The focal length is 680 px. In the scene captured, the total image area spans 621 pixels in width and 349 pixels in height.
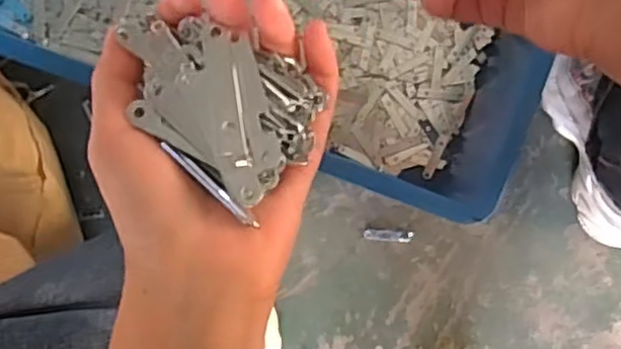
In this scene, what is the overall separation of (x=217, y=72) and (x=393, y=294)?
525 mm

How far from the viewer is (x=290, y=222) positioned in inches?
10.03

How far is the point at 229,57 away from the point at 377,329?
0.54 meters

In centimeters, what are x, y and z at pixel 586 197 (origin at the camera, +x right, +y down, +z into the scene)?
(29.3, 2.5, 69.6)

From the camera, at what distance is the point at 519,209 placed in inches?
28.95

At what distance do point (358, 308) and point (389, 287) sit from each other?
4.1 cm

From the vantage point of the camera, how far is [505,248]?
0.74 m

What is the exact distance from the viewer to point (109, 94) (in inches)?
10.50

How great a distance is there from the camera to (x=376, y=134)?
726 mm

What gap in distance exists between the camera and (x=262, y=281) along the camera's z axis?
244mm

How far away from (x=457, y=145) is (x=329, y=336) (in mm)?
251

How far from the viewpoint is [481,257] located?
74.1 centimetres

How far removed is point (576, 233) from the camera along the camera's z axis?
0.72 metres

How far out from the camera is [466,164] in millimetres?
712

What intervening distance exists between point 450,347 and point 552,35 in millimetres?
538

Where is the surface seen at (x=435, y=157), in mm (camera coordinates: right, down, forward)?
(136, -17, 725)

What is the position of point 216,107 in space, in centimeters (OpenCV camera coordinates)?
(-3.2, -2.3, 25.5)
